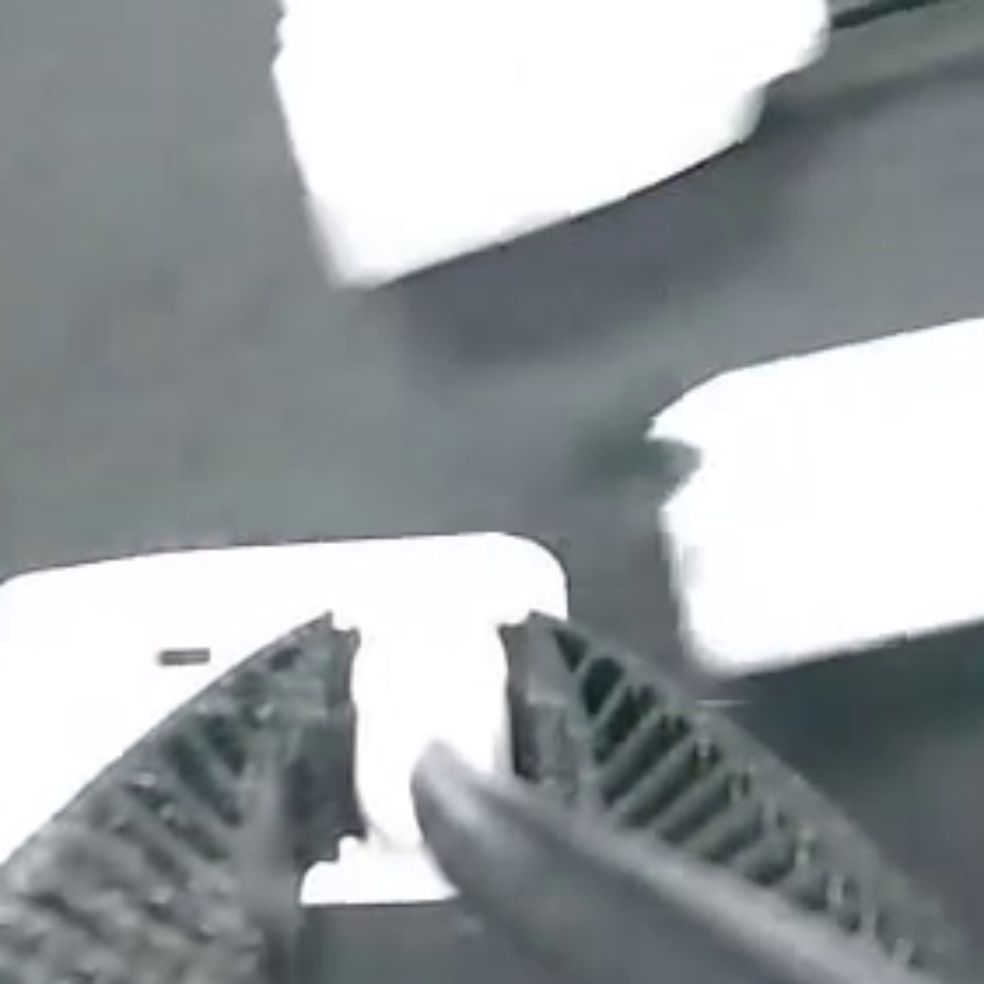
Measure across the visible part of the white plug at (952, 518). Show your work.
Actual size ≈ 3.2 cm
Endpoints: (912, 334), (975, 621)
Apparent size = sqrt((975 - 912)^2 + (621 - 334)^2) = 294 px
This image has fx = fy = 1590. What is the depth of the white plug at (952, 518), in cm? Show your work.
Distance from the camera = focal length * actual size / apparent size = 1590 * 3.2 / 294 = 17.3 cm
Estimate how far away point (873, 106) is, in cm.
20.1
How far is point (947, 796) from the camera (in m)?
0.181
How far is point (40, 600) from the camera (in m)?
0.151
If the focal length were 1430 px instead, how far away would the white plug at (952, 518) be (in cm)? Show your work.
Distance from the camera = focal length * actual size / apparent size = 1430 * 3.2 / 294 = 15.6 cm
